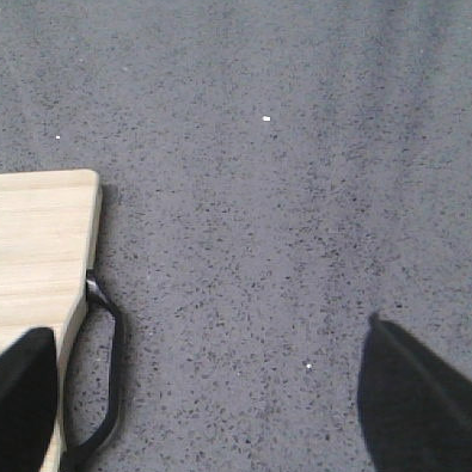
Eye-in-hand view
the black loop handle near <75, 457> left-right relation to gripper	Left.
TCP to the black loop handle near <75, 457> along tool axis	0.093 meters.
